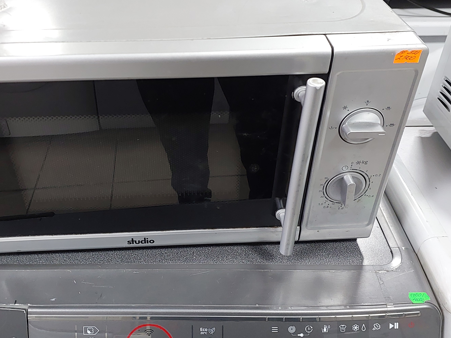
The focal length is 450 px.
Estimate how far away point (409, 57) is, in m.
0.394
